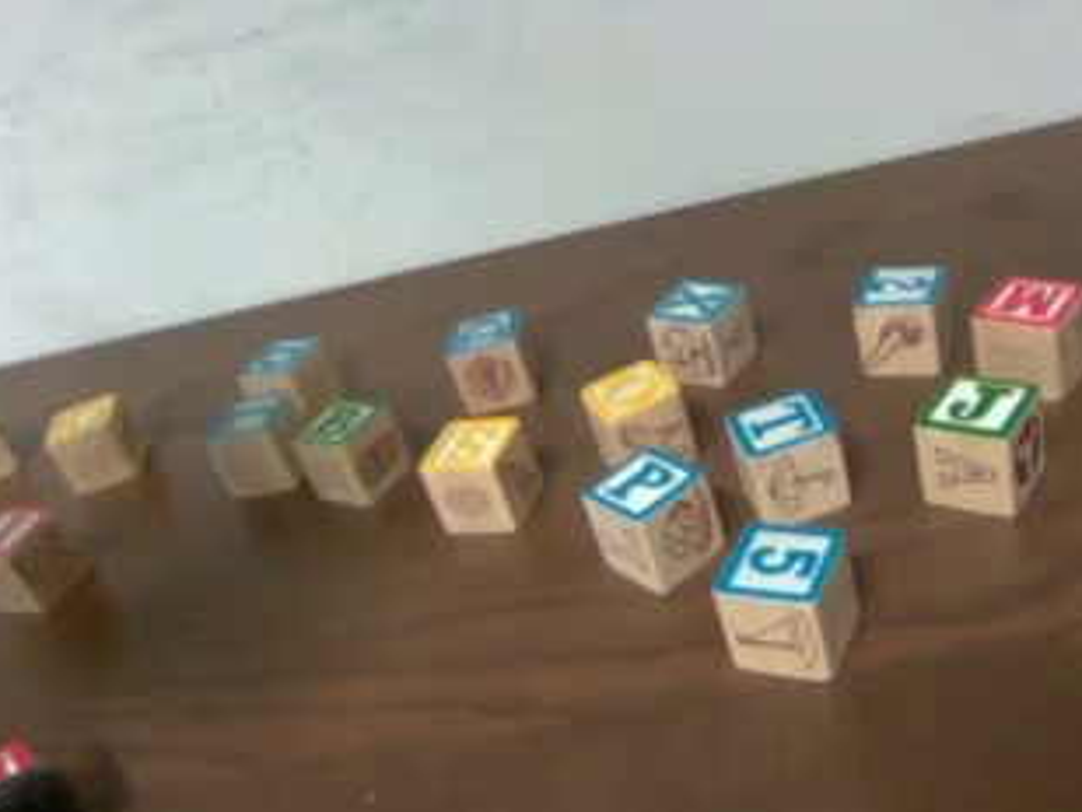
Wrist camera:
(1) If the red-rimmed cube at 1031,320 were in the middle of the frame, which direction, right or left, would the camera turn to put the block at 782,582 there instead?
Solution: left
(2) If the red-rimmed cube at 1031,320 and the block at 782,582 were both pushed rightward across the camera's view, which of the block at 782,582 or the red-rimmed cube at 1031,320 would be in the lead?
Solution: the red-rimmed cube
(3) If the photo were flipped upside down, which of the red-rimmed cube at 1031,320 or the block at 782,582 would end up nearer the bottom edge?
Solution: the red-rimmed cube
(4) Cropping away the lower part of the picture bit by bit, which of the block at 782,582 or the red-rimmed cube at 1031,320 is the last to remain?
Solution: the red-rimmed cube
